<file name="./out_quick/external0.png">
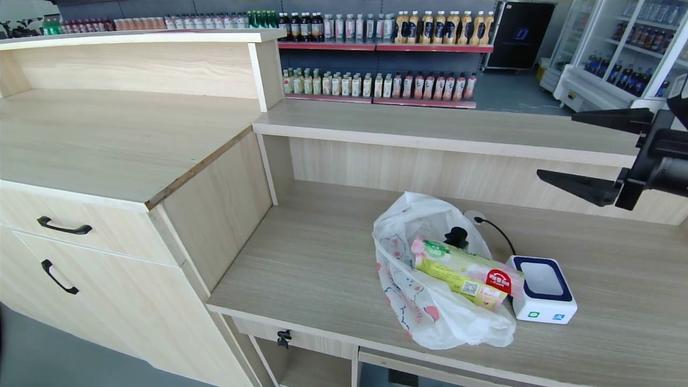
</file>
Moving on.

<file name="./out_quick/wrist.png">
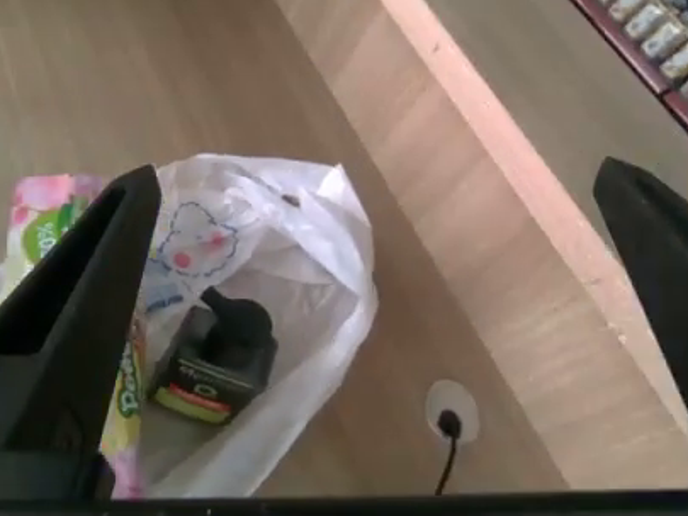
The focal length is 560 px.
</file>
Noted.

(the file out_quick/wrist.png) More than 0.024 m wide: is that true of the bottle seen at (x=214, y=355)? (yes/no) yes
